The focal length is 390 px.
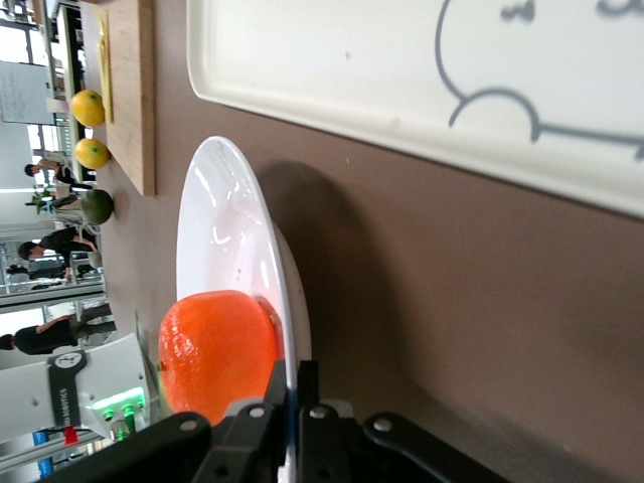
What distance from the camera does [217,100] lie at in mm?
275

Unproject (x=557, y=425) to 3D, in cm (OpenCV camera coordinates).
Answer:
(6.8, 5.3, 11.3)

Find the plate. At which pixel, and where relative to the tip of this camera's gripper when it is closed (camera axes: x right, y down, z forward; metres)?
(226,230), offset (-0.055, -0.068, 0.097)

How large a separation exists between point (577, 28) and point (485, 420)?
0.121 m

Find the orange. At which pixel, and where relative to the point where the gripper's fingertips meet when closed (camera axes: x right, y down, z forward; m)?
(216, 347), offset (-0.041, -0.009, 0.024)

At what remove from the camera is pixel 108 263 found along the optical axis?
1.092 metres

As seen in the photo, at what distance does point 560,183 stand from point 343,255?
10.5 centimetres

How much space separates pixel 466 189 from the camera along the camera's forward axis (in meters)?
0.131

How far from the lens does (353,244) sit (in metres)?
0.184

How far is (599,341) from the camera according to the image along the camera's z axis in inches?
4.01

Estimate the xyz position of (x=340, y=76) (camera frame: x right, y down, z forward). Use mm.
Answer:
(7, -76, 177)

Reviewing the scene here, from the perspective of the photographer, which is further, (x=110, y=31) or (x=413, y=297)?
(x=110, y=31)

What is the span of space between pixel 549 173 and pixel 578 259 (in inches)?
0.96

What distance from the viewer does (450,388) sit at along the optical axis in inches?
5.66

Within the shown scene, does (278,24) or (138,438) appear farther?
(278,24)

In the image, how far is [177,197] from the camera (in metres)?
0.428

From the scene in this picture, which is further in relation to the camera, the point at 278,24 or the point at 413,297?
the point at 278,24

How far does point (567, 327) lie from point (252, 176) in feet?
0.410

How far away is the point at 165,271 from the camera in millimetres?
508
